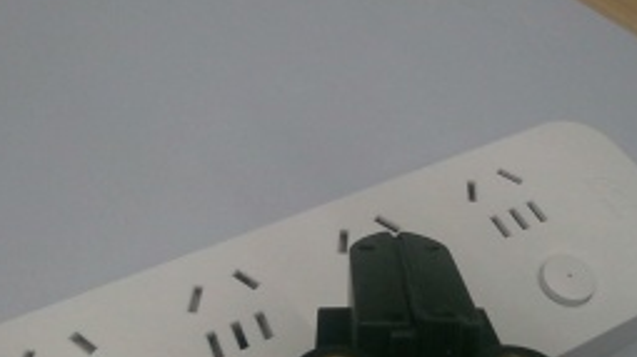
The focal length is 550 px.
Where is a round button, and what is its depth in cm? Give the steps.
Position in the image: (568, 278)
Opposite edges: (547, 261), (586, 300)
Span in pixels = sqrt((586 - 547)**2 + (300 - 261)**2) = 55 px
Real span ~ 1.4 cm
Depth = focal length * real span / span in pixels = 550 * 1.4 / 55 = 14.0 cm
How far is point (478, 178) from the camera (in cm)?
16.3
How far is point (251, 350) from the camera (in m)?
0.132
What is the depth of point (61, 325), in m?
0.134
